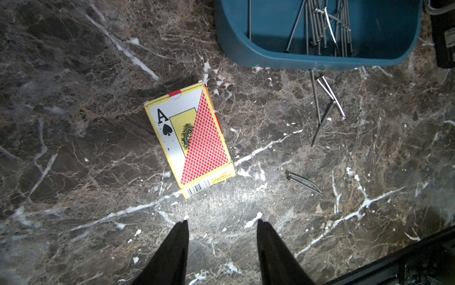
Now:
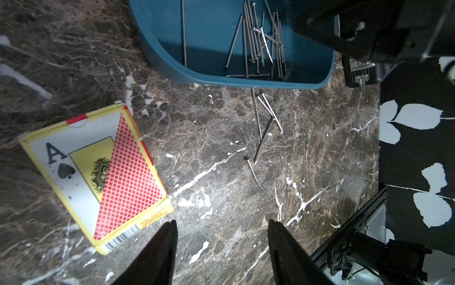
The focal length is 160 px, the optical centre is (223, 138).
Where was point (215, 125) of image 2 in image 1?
[273, 106]
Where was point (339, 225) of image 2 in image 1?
[418, 238]
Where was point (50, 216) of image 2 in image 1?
[153, 163]
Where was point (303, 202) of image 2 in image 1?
[367, 199]
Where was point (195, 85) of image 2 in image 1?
[257, 69]
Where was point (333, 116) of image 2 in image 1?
[416, 104]
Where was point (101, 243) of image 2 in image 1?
[184, 188]
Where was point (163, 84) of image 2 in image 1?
[231, 69]
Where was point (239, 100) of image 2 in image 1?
[298, 82]
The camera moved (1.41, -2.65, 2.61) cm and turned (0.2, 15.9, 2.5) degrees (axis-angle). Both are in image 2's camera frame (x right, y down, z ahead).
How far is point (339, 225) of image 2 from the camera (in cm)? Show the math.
Match in image 1: (418, 238)
Lens distortion: small, but non-square pixels can throw off triangulation
Estimated depth ≈ 40.1 cm
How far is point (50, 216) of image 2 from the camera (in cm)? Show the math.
Match in image 1: (153, 163)
Lens distortion: small
Corrected for the turn = (153, 163) rotated by (-0.2, -15.9, -2.5) degrees = (92, 173)
Disparity in y = 173 − 216 = -43 px
Pixels from centre = 173 − 138 = 35 px
Depth = (focal length × move down − pixels from centre × move ahead) / disparity = (160 × (-2.65) − 35 × 2.61) / (-43) = (-424 − 91.35) / (-43) = -515.35 / (-43) = 12.0 cm
